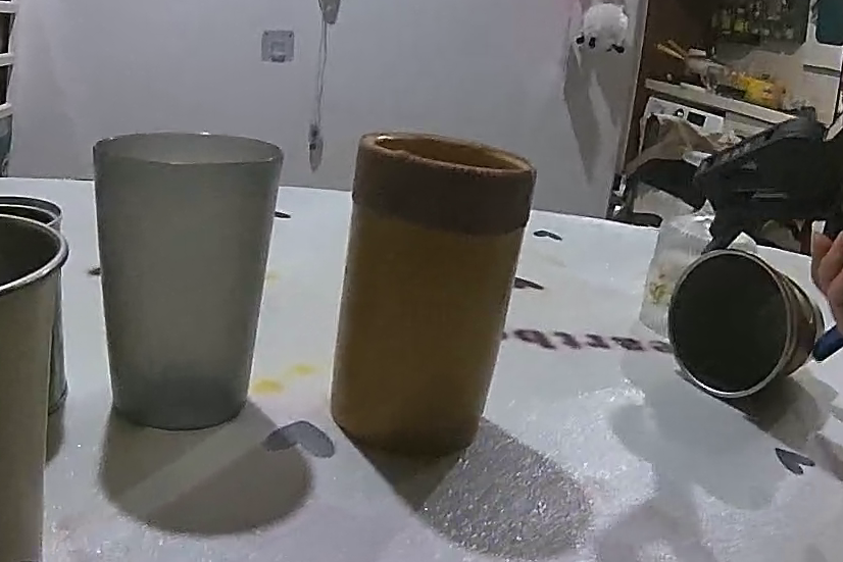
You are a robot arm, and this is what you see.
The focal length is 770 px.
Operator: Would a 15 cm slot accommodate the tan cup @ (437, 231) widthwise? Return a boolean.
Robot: True
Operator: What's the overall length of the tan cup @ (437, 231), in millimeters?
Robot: 138
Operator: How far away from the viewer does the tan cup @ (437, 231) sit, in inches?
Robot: 10.8
